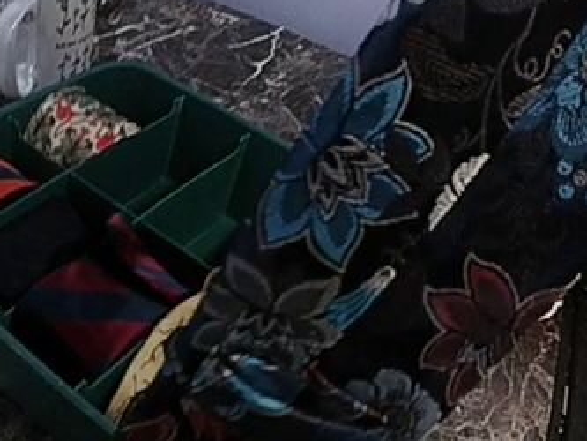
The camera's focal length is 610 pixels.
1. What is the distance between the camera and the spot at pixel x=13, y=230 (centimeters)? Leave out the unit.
31.7
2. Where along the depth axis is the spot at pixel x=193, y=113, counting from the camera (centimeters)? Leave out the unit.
43.4
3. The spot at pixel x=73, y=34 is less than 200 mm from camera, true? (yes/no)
No.
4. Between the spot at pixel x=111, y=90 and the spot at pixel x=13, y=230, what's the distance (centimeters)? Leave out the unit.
16.1
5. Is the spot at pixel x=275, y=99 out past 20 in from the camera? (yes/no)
Yes.
